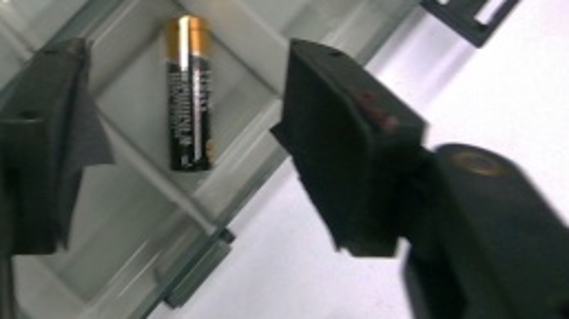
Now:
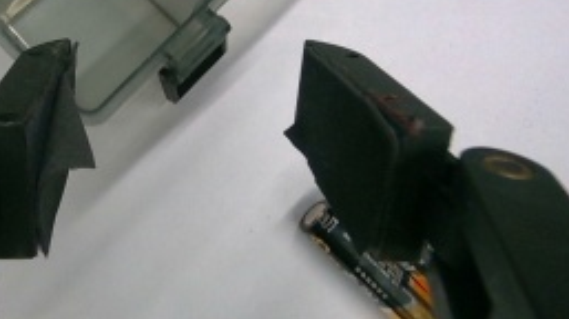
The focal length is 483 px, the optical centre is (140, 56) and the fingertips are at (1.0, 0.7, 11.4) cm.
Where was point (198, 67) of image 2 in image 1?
[192, 261]
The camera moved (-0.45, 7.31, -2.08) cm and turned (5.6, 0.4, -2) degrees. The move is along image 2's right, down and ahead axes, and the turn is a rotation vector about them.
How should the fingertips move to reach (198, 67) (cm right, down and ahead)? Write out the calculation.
Match in image 1: (192, 261)
Lens distortion: small
Without the rotation = (192, 261) rotated by (-5.6, -0.4, 2) degrees = (183, 321)
Shift in y = 321 − 67 = 254 px
Pixels from centre = 321 − 56 = 265 px
Depth = (focal length × move down − pixels from centre × move ahead) ÷ shift = (483 × 7.31 − 265 × (-2.08)) ÷ 254 = (3530.73 − (-551.2)) ÷ 254 = 4081.93 ÷ 254 = 16.1 cm
Right of the camera = (x − centre x) × depth ÷ focal length = (198 − 140) × 16.1 ÷ 483 = 1.9 cm
Down from the camera = (y − centre y) × depth ÷ focal length = (67 − 56) × 16.1 ÷ 483 = 0.4 cm
Offset = (right, down, depth) − fingertips = (1.9, 0.4, 16.1) − (1.0, 0.7, 11.4) = (0.9, -0.3, 4.7) cm
Between the fingers? no
